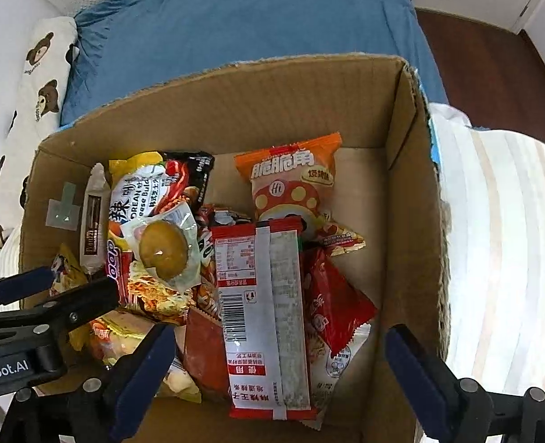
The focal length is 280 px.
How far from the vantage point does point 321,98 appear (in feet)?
0.481

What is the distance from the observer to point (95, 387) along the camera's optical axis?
6.0 centimetres

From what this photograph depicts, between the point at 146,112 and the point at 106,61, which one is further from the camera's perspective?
the point at 106,61

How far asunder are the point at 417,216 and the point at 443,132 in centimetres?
12.6

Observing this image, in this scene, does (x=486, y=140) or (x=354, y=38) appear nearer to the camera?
(x=486, y=140)

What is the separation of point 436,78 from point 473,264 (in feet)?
1.925

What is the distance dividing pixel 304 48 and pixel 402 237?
2.080 feet

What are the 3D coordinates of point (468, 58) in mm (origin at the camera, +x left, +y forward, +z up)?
(-942, 922, 837)

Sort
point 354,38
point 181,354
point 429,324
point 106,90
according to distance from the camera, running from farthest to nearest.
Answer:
point 106,90
point 354,38
point 181,354
point 429,324

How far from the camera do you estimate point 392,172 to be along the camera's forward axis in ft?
0.582

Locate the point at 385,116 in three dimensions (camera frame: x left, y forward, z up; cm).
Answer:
(-6.8, 15.1, 6.6)

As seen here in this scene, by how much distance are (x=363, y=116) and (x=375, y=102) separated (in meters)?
0.016

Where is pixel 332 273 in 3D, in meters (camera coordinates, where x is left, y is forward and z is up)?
(-0.038, 0.171, -0.033)

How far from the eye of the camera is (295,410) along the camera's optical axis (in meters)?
0.151

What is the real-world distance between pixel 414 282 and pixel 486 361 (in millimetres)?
127

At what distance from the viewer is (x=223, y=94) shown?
0.150 meters

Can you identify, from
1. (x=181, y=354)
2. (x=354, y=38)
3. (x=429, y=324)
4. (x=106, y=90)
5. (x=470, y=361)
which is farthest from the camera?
(x=106, y=90)

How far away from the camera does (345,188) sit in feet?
0.655

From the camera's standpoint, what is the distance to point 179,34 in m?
0.705

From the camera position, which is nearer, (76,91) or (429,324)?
(429,324)

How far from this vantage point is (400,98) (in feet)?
0.414

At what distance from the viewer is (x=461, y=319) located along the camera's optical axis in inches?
6.46

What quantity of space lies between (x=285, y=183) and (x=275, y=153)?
0.032 metres
